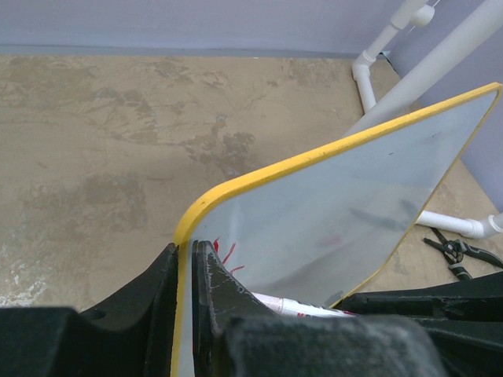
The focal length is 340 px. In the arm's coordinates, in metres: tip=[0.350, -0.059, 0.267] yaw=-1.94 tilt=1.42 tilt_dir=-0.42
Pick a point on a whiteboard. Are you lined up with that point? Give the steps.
Whiteboard: at (306, 221)
Going straight down, the gripper lands at: (190, 246)
Offset right in the image ~ 0.084 m
Offset up in the image ~ 0.040 m
Image right, in the arm's axes = (cos(yaw), sin(yaw)) = (cos(-1.94), sin(-1.94)) = (-0.361, -0.933)
Image up, in the arm's axes = (-sin(yaw), cos(yaw)) = (0.933, -0.361)
Move = offset right * image right + offset up * image up = 0.084 * (-0.361, -0.933) + 0.040 * (0.933, -0.361) = (0.007, -0.093) m
Goal = tip + move = (0.350, -0.059) + (0.007, -0.093) = (0.357, -0.152) m
Length of the move = sqrt(0.007**2 + (-0.093)**2) = 0.093 m
Lined up (within 0.02 m)? 0.093 >= 0.02, so no
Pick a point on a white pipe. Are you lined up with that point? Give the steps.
White pipe: at (442, 59)
Going straight down, the gripper lands at: (190, 246)
Offset right in the image ~ 0.228 m
Offset up in the image ~ 0.206 m
Image right, in the arm's axes = (cos(yaw), sin(yaw)) = (cos(-1.94), sin(-1.94)) = (-0.361, -0.933)
Image up, in the arm's axes = (-sin(yaw), cos(yaw)) = (0.933, -0.361)
Move = offset right * image right + offset up * image up = 0.228 * (-0.361, -0.933) + 0.206 * (0.933, -0.361) = (0.110, -0.287) m
Goal = tip + move = (0.350, -0.059) + (0.110, -0.287) = (0.460, -0.346) m
Length of the move = sqrt(0.110**2 + (-0.287)**2) = 0.307 m
Lined up (within 0.02 m)? 0.307 >= 0.02, so no
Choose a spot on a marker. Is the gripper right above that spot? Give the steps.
Marker: at (285, 306)
Going straight down, the gripper lands at: (190, 246)
Offset right in the image ~ 0.070 m
Offset up in the image ~ -0.010 m
Image right, in the arm's axes = (cos(yaw), sin(yaw)) = (cos(-1.94), sin(-1.94)) = (-0.361, -0.933)
Image up, in the arm's axes = (-sin(yaw), cos(yaw)) = (0.933, -0.361)
Move = offset right * image right + offset up * image up = 0.070 * (-0.361, -0.933) + (-0.010) * (0.933, -0.361) = (-0.035, -0.062) m
Goal = tip + move = (0.350, -0.059) + (-0.035, -0.062) = (0.315, -0.121) m
Length of the move = sqrt((-0.035)**2 + (-0.062)**2) = 0.071 m
Lined up (within 0.02 m)? 0.071 >= 0.02, so no
